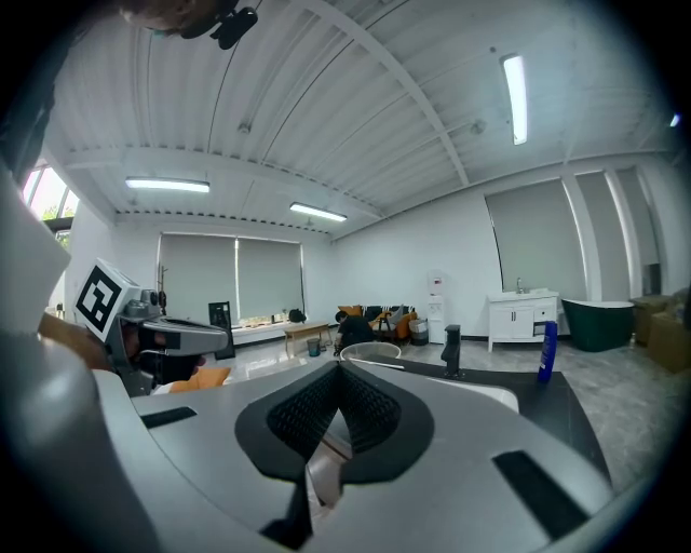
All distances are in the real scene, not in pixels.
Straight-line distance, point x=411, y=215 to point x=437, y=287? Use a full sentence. The distance from point x=411, y=215 to point x=437, y=287 is 5.2 feet.
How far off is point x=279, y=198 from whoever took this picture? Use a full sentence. By my estimate, point x=279, y=198 is 8.4 feet from the camera.
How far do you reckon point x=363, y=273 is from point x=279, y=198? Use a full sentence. The distance from point x=363, y=273 to point x=279, y=198 is 8.3 feet.
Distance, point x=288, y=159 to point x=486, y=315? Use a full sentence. The distance from point x=288, y=159 to point x=486, y=315 is 12.1 feet.
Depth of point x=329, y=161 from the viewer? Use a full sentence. From where the picture was taken, point x=329, y=161 is about 6.2 feet away.
